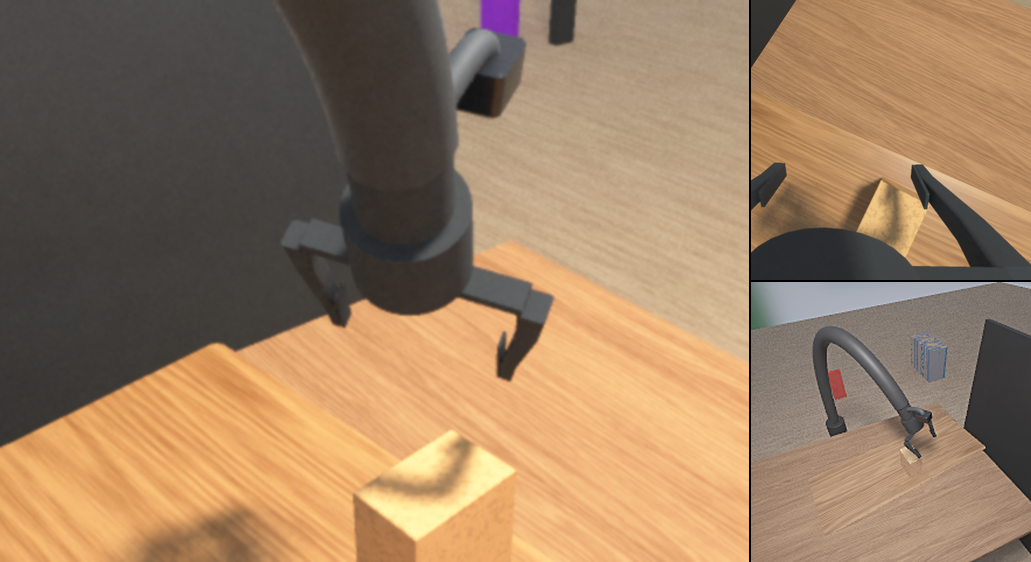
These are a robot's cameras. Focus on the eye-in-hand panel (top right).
The box at (893,216) lies roughly 7.0 cm from the fingertips.
